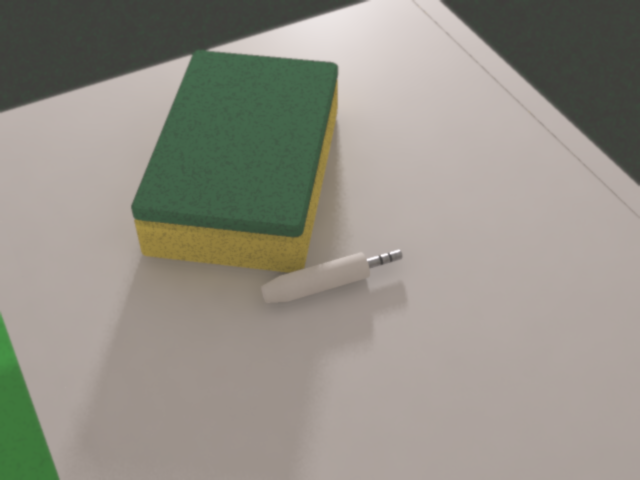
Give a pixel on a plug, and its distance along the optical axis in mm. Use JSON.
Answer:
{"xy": [324, 276], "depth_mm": 305}

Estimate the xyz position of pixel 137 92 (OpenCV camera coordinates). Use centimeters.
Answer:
(-7.9, -6.4, 38.5)

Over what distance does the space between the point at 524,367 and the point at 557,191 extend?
0.277 ft

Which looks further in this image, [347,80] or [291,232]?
[347,80]

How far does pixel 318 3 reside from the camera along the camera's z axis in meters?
2.73

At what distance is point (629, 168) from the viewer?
7.366 ft

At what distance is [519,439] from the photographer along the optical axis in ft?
0.90

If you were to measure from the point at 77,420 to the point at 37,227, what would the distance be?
87 mm

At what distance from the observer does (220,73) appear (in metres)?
0.35

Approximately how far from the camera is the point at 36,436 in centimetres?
79.9

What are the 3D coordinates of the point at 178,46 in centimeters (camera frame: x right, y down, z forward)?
(-41.0, -56.1, 259.1)

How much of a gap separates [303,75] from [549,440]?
0.546 ft

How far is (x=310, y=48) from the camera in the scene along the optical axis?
40.5 cm

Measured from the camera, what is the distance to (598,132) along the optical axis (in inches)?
91.97

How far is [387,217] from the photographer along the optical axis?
0.34m

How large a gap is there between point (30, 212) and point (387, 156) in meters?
0.14
